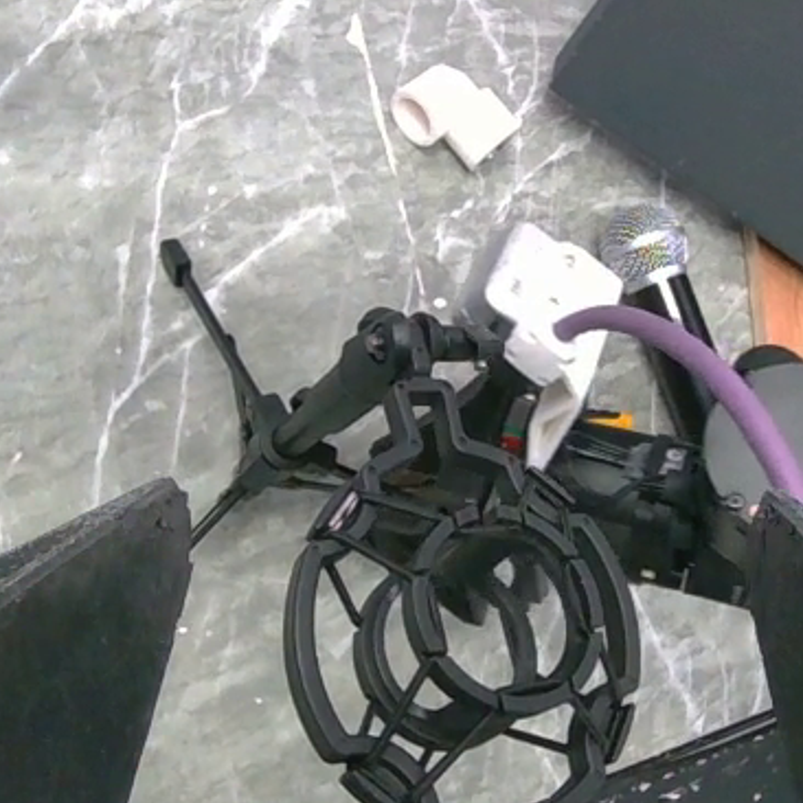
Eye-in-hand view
The direction from the white pipe elbow at (453, 110) to the microphone at (641, 246) in the image: down or up? down
Which way across the photo must the white pipe elbow at (453, 110) be dragged so that it reaches the microphone at (641, 246)? Answer right or left. right
Is the white pipe elbow at (453, 110) narrow enough for gripper fingers that max out at 0.03 m? No.
